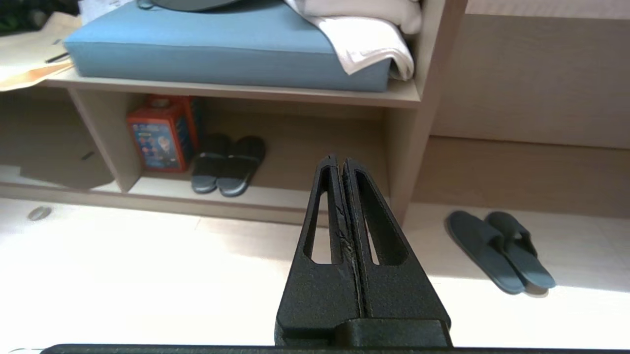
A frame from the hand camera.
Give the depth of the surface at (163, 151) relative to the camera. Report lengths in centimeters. 96.6 centimeters
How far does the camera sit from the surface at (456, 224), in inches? 36.8 inches
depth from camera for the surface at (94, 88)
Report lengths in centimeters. 72.4 centimeters
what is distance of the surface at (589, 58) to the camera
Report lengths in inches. 41.2 inches
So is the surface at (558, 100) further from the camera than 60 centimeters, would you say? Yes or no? yes
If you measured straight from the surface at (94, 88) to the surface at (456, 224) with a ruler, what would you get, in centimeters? 100.8 centimeters
